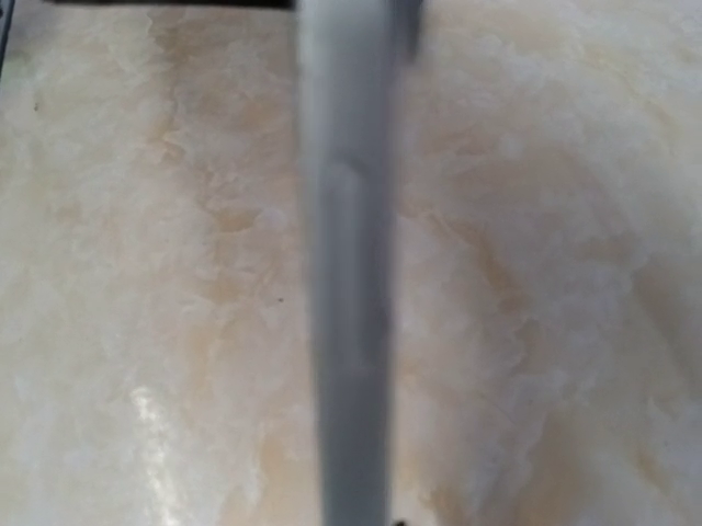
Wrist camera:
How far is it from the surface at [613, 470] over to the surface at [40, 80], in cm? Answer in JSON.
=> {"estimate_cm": 40.0}
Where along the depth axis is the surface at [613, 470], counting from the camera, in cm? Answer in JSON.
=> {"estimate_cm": 17.6}
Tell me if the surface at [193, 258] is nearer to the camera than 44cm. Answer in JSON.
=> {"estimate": true}
